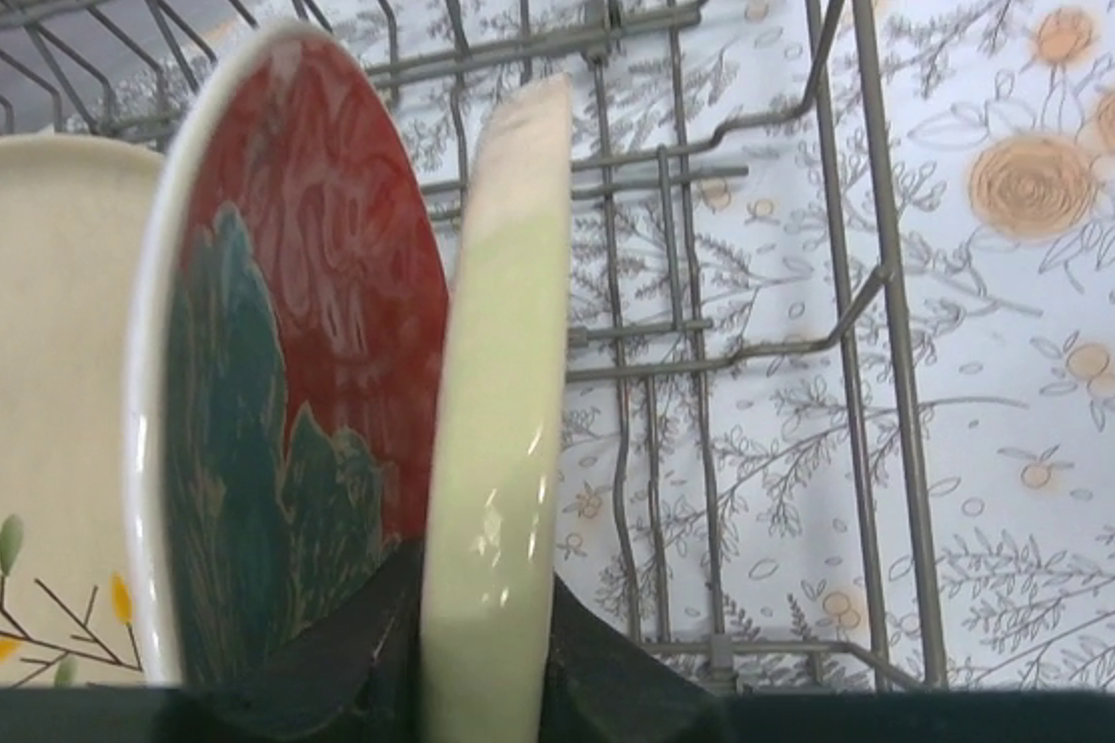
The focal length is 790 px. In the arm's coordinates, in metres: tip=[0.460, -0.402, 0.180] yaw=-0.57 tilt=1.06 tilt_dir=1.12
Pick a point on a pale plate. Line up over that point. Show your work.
Pale plate: pixel (489, 535)
Where the gripper would land: (558, 579)
Offset right in the picture ≈ 0.017 m (as if seen from straight overhead; perspective puts the point's pixel left of the landing spot)
Offset up in the picture ≈ -0.001 m
Picture right, in the arm's axes = (cos(yaw), sin(yaw)) = (cos(-0.57), sin(-0.57)) = (0.842, -0.540)
Picture up, in the arm's axes = (-sin(yaw), cos(yaw)) = (0.540, 0.842)
Move = offset right × picture right + offset up × picture up = 0.017 × (0.842, -0.540) + (-0.001) × (0.540, 0.842) = (0.014, -0.010) m
New position = tip + move = (0.460, -0.402) + (0.014, -0.010) = (0.474, -0.412) m
Distance to move = √(0.014² + (-0.010)²) = 0.017 m
Lined up to begin with (within 0.02 m)? 0.017 < 0.02, so yes
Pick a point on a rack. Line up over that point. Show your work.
Rack: pixel (37, 67)
Where the gripper would land: (558, 579)
Offset right in the picture ≈ -0.237 m
Offset up in the picture ≈ 0.234 m
Picture right, in the arm's axes = (cos(yaw), sin(yaw)) = (cos(-0.57), sin(-0.57)) = (0.842, -0.540)
Picture up, in the arm's axes = (-sin(yaw), cos(yaw)) = (0.540, 0.842)
Move = offset right × picture right + offset up × picture up = -0.237 × (0.842, -0.540) + 0.234 × (0.540, 0.842) = (-0.073, 0.325) m
New position = tip + move = (0.460, -0.402) + (-0.073, 0.325) = (0.387, -0.077) m
Distance to move = √((-0.073)² + 0.325²) = 0.333 m
Lined up to begin with (within 0.02 m)? 0.333 ≥ 0.02, so no
